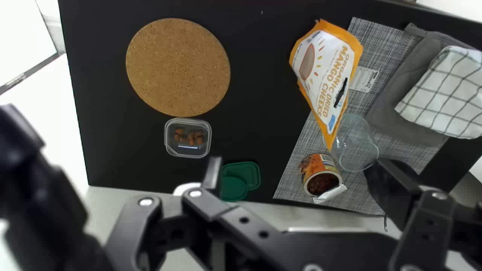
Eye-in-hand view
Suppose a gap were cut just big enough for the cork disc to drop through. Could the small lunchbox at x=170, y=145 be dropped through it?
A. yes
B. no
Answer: A. yes
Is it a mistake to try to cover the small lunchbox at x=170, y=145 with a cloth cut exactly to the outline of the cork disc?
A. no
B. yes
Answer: A. no
